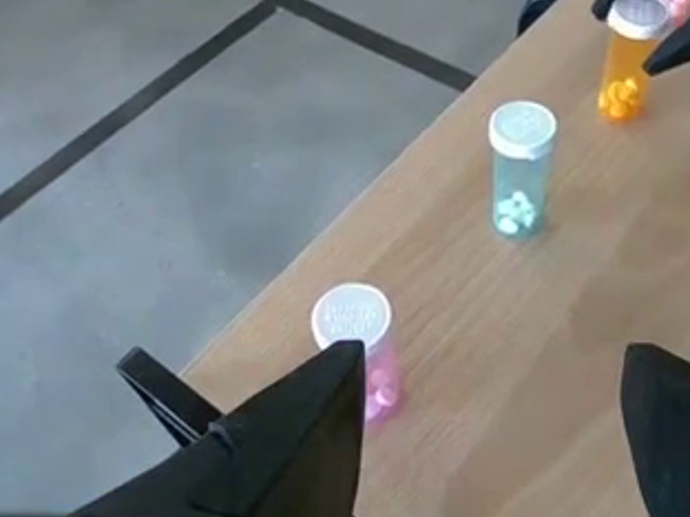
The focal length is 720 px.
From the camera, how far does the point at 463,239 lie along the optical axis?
12.79 inches

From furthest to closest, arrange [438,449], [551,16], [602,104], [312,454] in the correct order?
[551,16], [602,104], [438,449], [312,454]

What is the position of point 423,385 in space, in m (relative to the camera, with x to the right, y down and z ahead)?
(0.032, 0.051, 0.286)

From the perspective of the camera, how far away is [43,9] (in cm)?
223.6

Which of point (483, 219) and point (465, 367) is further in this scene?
point (483, 219)

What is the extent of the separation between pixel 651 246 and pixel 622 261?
0.02 meters

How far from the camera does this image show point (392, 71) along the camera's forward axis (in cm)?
187.5

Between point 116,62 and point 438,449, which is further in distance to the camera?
point 116,62

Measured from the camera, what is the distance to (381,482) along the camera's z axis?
0.27 metres

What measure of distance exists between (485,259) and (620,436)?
9.7cm

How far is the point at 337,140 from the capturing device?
1762mm

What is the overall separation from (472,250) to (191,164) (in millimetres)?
1536

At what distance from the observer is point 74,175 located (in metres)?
1.82

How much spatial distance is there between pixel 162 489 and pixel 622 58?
1.055 ft

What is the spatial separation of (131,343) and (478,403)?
4.376 ft

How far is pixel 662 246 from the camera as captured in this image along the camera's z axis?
1.005 ft

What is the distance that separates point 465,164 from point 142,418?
120.7 cm

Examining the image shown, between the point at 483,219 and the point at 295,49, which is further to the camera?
the point at 295,49

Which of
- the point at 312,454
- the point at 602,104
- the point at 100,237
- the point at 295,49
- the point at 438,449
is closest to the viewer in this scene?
the point at 312,454

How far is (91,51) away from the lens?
82.45 inches

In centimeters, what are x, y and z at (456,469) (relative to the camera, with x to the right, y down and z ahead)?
(4.2, 7.9, 26.4)

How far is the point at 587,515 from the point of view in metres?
0.25

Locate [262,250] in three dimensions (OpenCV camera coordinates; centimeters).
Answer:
(-17.4, -1.7, 160.3)
